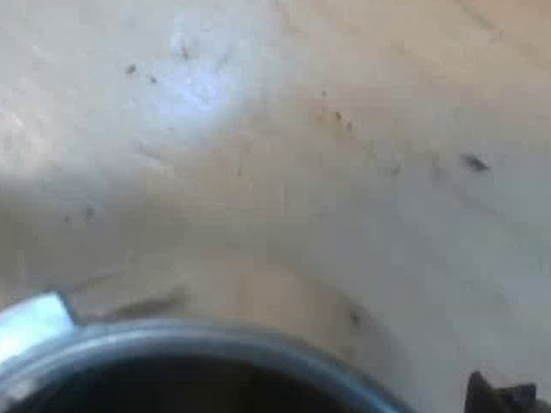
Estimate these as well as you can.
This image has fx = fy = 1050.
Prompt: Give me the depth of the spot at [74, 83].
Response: 18.9cm

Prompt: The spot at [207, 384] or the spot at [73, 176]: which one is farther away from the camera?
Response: the spot at [73, 176]

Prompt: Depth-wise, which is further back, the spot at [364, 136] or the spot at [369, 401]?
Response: the spot at [364, 136]

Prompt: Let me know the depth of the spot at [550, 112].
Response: 18.6cm

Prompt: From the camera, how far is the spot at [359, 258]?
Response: 19.3cm

